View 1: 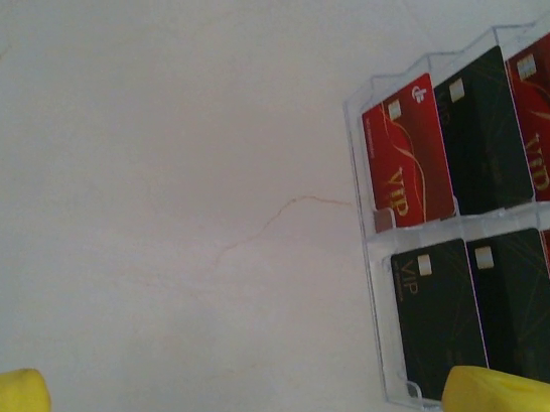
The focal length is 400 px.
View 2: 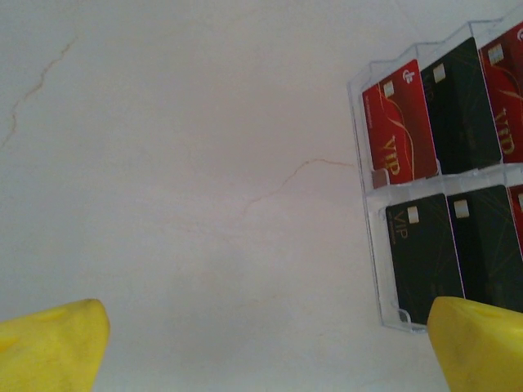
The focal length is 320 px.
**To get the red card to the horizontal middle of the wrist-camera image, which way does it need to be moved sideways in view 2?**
left

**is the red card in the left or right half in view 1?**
right

